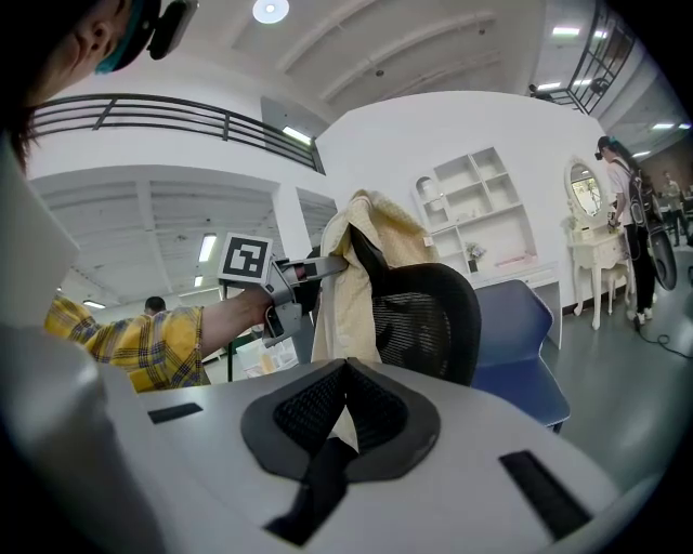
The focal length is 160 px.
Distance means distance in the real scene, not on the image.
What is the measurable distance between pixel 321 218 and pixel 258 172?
1948 mm

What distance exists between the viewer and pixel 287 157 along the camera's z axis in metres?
2.080

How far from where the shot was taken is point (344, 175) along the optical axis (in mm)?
2224

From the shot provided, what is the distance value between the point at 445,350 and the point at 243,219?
3.150m

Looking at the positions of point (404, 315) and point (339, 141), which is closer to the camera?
point (404, 315)

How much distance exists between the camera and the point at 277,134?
6.594ft

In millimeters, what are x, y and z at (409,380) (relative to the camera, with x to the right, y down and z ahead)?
(33, 54, 75)

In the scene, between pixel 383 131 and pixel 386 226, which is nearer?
pixel 386 226

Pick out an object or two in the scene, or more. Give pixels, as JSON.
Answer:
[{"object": "blue chair", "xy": [520, 325]}]

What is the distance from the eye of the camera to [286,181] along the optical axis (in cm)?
175.3

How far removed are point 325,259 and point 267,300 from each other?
105 mm

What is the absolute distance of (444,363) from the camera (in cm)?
16.5

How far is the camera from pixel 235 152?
1.271 metres

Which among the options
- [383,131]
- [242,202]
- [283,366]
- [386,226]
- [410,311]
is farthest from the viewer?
[242,202]

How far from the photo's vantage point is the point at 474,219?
1339mm

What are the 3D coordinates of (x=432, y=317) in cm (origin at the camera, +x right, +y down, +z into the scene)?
(10.3, 4.7, 18.4)

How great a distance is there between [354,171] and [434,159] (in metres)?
1.106

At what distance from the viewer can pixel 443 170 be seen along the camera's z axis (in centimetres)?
141.1
